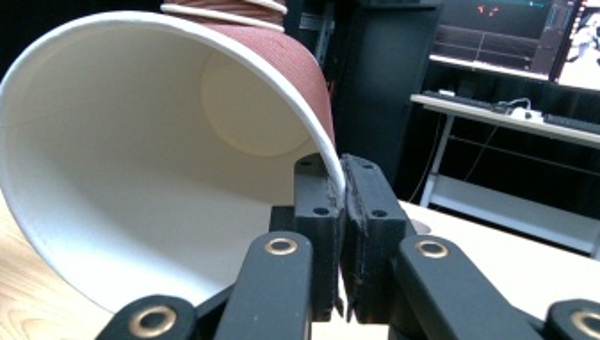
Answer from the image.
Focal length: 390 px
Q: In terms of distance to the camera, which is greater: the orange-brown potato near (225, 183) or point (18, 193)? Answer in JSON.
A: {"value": null}
Q: What's the z-distance of point (362, 36) from the camera, in millimeters? Answer in JSON.
A: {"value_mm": 1890}
Q: In three-dimensional space, how far apart are point (88, 291) and the cup near (166, 159), in millimeters? Answer in JSON.
A: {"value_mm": 69}
Q: how far away is point (227, 210) from the camera in this shot
Measure in millimeters. Answer in JSON.
A: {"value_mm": 181}
